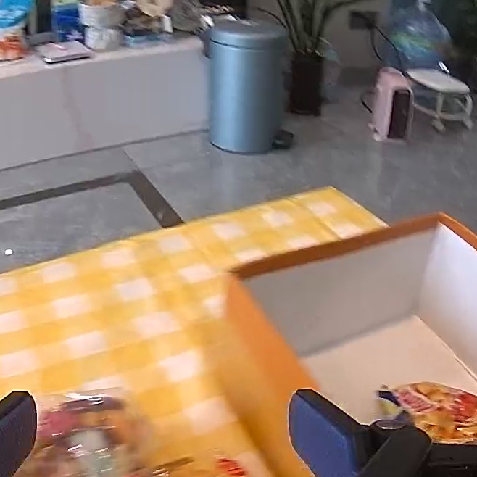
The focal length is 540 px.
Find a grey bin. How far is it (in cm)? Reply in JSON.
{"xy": [245, 50], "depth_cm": 144.3}
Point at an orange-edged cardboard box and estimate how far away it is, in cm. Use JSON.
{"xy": [406, 301], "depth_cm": 44.0}
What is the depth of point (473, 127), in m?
1.82
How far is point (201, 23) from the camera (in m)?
1.67
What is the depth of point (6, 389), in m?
0.41
